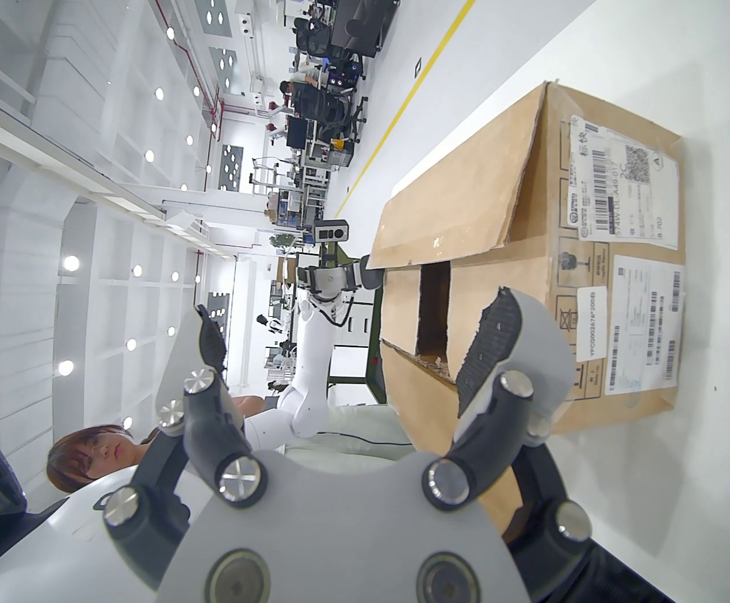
From the lens, the surface at (115, 93) is about 3.7 m away.
The surface at (113, 196) lies at roughly 4.2 m from the camera.
By my estimate, the surface at (192, 18) is 4.5 m from the camera.
In terms of distance to the camera, between the surface at (509, 439) and the surface at (428, 179) the larger belongs to the surface at (428, 179).
The straight-line distance between the surface at (179, 420) and the surface at (428, 179) is 0.3 m.
The scene depth at the surface at (397, 126) is 2.5 m.
The segment joining the surface at (115, 93) and the surface at (192, 18) has a length of 2.4 m.
